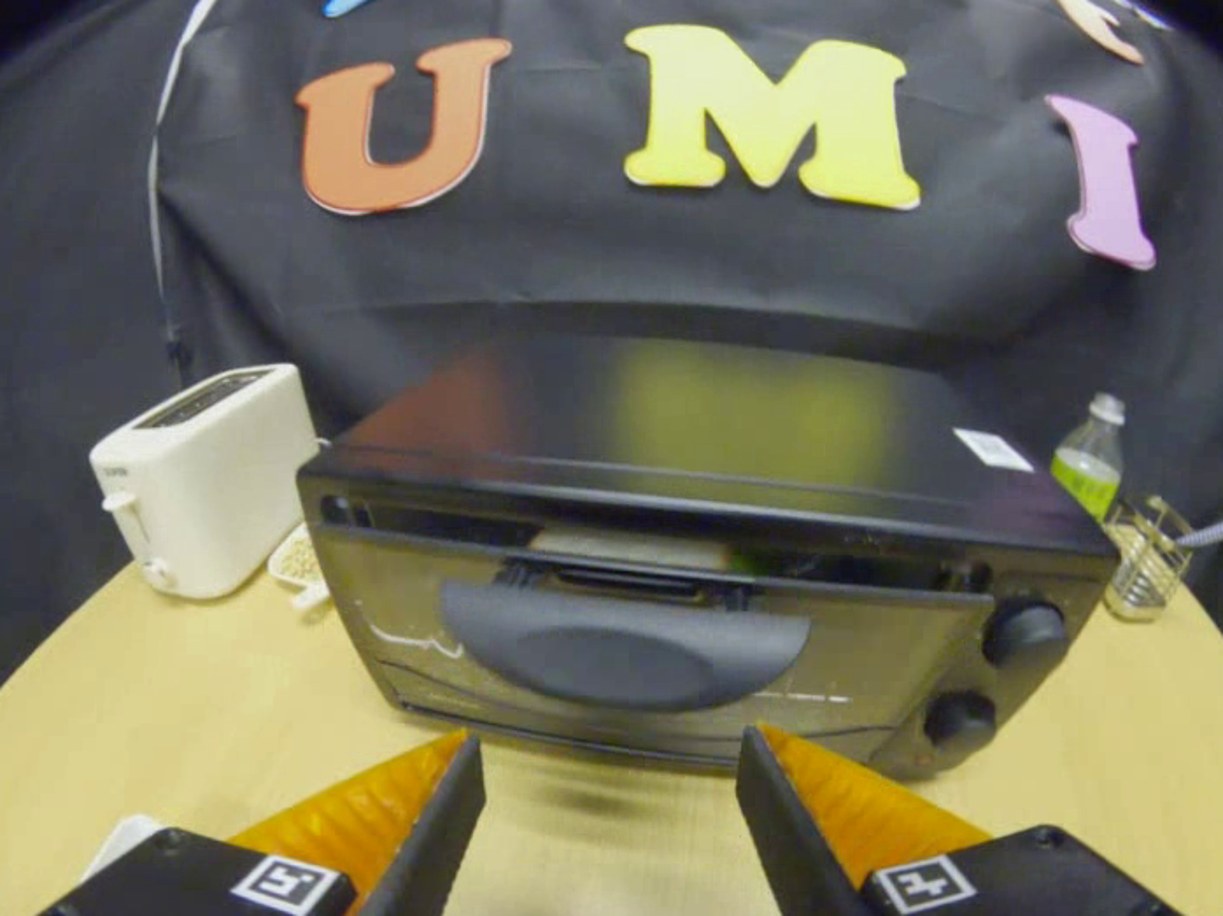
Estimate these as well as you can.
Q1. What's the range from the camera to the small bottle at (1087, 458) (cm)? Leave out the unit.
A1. 33.1

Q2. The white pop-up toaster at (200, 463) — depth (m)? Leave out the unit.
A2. 0.348

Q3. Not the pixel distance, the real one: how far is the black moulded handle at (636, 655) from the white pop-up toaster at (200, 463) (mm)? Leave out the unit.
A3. 378

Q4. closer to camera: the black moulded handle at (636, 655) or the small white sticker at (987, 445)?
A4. black moulded handle

